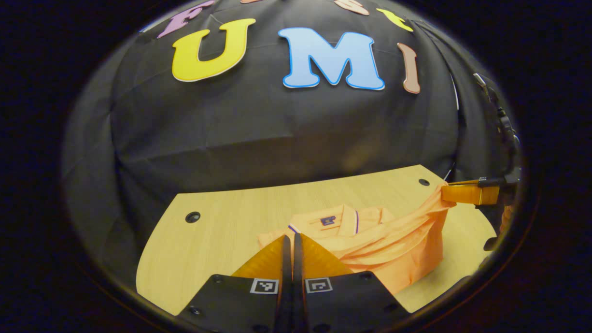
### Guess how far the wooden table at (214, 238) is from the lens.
32.2 centimeters.

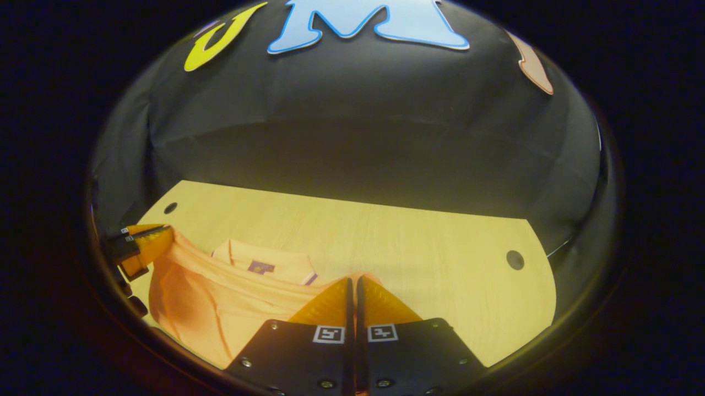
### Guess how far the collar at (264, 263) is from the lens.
21.3 centimeters.

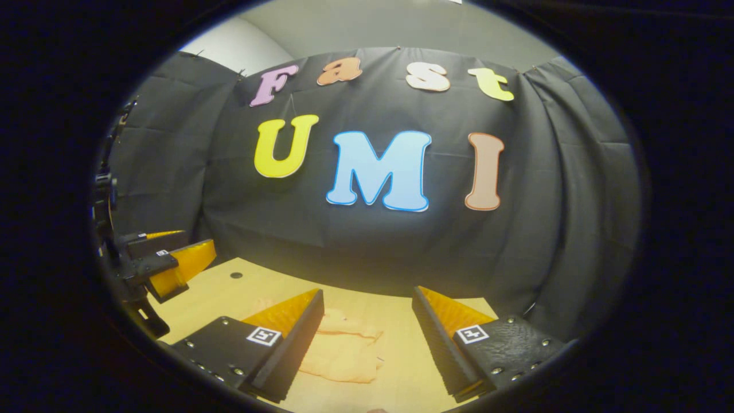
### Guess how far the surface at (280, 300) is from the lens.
47.3 centimeters.

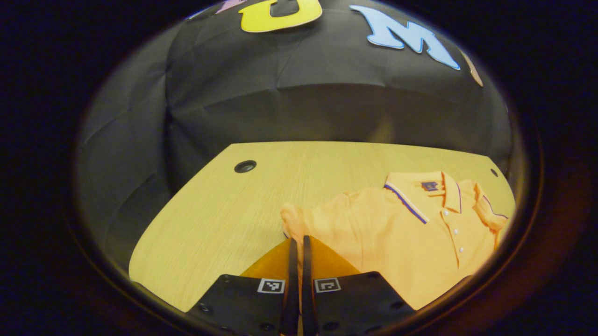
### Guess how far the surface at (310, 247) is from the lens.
11.4 centimeters.

